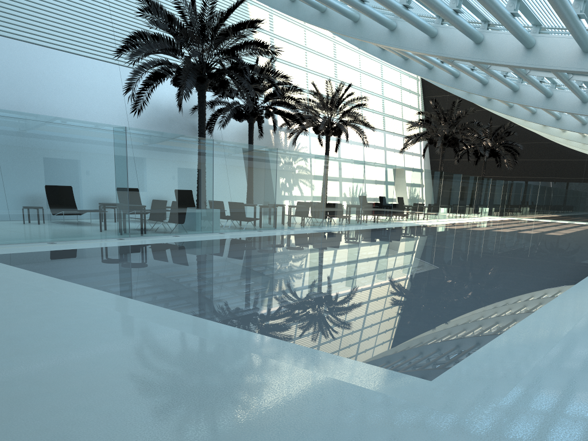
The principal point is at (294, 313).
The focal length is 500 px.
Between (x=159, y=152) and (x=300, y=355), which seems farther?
(x=159, y=152)

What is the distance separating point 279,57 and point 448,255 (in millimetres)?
19565

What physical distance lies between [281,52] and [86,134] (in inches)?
745

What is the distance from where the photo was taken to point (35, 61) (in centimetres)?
1669

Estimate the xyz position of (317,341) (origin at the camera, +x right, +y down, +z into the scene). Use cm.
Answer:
(22, 27, 482)

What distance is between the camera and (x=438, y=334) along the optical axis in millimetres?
5265

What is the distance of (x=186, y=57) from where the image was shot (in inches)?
584

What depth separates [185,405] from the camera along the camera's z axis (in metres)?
3.20

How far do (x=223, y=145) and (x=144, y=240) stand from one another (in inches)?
161

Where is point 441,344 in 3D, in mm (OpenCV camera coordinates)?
(1449, 301, 4924)

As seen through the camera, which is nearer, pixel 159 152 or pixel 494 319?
pixel 494 319

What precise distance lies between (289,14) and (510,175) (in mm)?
31134

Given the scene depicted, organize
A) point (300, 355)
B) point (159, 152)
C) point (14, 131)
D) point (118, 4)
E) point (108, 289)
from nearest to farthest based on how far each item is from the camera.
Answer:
point (300, 355), point (108, 289), point (14, 131), point (159, 152), point (118, 4)

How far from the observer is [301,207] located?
1794 centimetres

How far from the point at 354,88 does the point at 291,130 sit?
34.4 feet

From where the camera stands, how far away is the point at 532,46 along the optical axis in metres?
8.93

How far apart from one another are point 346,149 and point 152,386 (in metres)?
30.5

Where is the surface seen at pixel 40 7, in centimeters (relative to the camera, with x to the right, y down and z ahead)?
(-855, -1034, 1688)

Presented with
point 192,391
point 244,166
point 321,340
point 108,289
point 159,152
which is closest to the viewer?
point 192,391

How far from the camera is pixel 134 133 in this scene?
1220cm

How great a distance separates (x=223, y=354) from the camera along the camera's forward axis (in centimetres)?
420

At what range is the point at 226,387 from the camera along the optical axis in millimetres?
3521

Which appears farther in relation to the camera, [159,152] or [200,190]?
[200,190]
